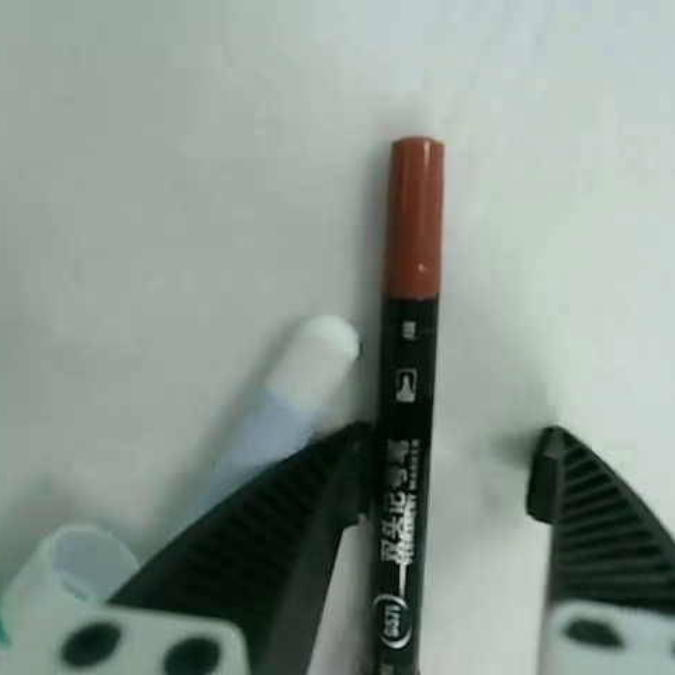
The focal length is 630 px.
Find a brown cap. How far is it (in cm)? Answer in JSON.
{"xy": [415, 172], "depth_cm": 11.9}
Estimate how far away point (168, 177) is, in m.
0.119
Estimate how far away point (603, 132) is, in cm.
12.5
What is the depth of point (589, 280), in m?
0.132
